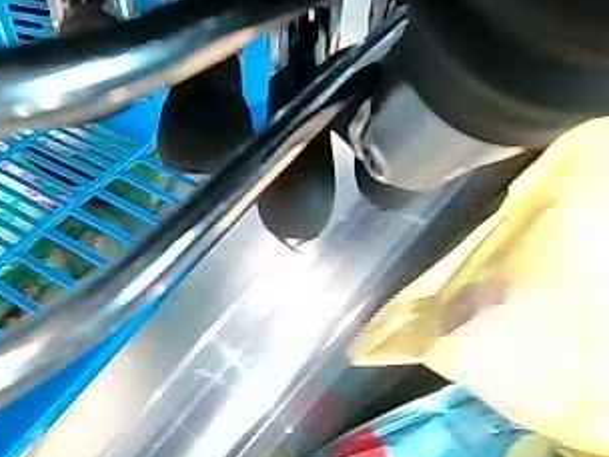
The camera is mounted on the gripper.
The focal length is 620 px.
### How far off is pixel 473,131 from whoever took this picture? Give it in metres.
0.090 metres

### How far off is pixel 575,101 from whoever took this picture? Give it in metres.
0.075 metres

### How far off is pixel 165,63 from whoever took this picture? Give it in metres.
0.070 metres

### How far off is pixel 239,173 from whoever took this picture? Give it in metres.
0.095 metres

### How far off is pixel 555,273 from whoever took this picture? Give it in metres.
0.268 metres

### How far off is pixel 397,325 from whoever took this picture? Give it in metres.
0.282 metres

